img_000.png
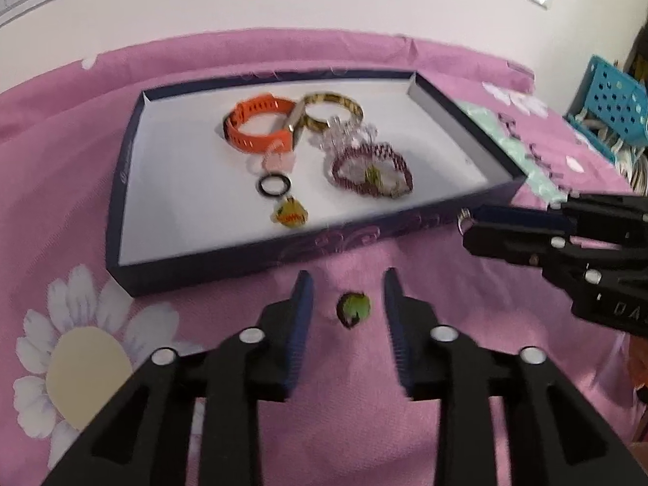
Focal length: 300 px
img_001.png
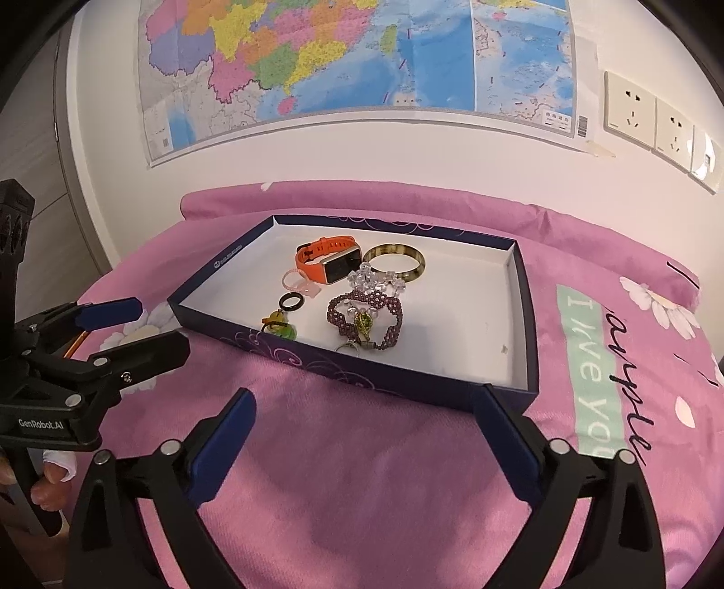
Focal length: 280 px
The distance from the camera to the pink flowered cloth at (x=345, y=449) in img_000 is 10 cm.
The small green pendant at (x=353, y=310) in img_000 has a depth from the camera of 14 cm.
